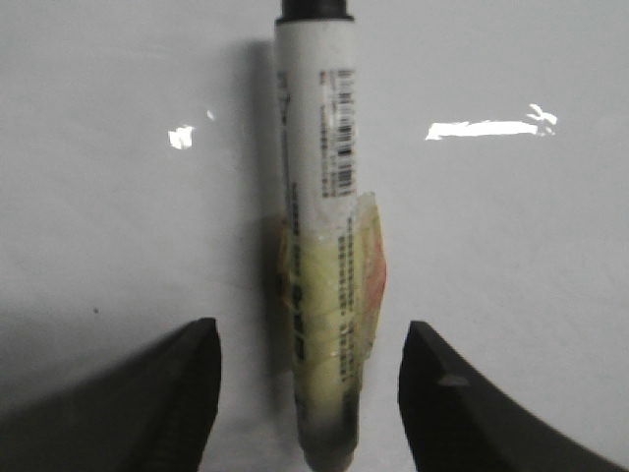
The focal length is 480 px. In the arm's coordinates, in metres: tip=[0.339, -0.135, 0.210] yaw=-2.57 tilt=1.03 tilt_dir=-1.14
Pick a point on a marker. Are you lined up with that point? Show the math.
Marker: pixel (332, 225)
Going straight down, the gripper lands at: (313, 354)
Offset right in the image ~ -0.005 m, after correcting for the viewing angle (in raw pixels, the point is right of the landing spot)
Offset up in the image ~ 0.015 m
Image right, in the arm's axes = (cos(yaw), sin(yaw)) = (cos(-2.57), sin(-2.57)) = (-0.841, -0.541)
Image up, in the arm's axes = (-sin(yaw), cos(yaw)) = (0.541, -0.841)
Move = offset right * image right + offset up * image up = -0.005 * (-0.841, -0.541) + 0.015 * (0.541, -0.841) = (0.012, -0.010) m
Goal = tip + move = (0.339, -0.135) + (0.012, -0.010) = (0.351, -0.145) m
Length of the move = sqrt(0.012**2 + (-0.010)**2) = 0.016 m
Lined up (within 0.02 m)? 0.016 < 0.02, so yes
